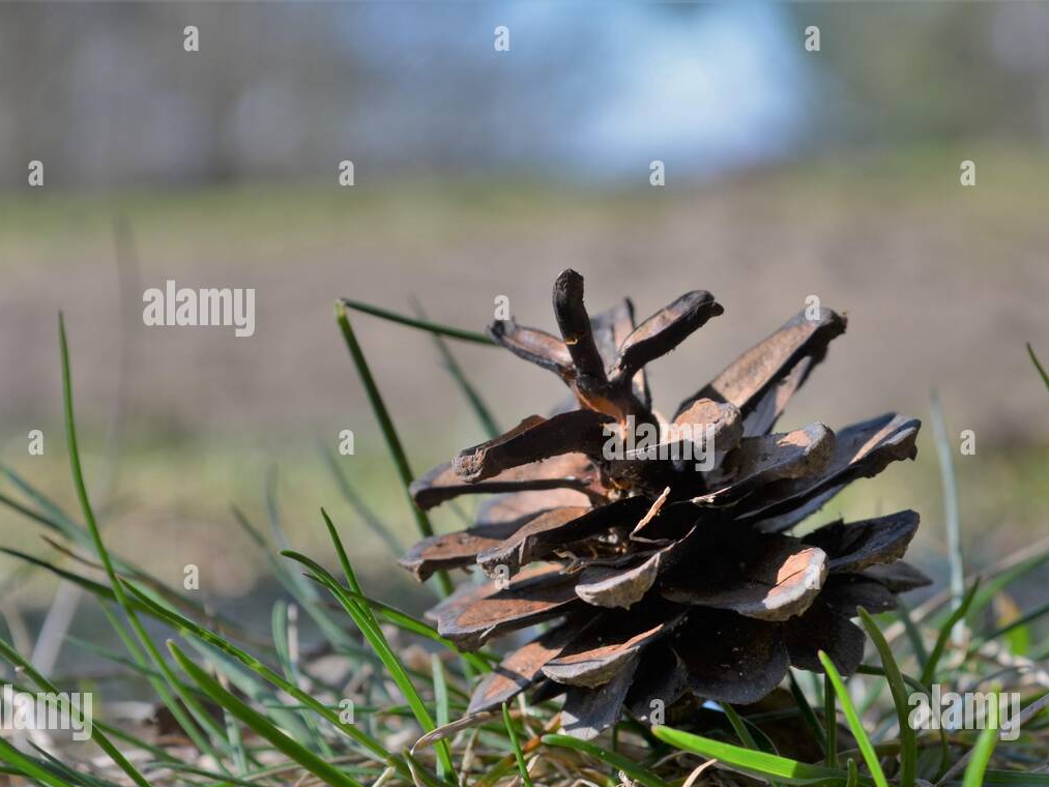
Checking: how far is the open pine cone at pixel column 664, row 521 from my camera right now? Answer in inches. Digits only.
6.4
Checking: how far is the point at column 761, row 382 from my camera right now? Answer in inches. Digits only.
6.6
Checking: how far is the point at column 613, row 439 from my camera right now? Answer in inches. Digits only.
6.5
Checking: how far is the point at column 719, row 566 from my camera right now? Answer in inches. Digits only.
6.4
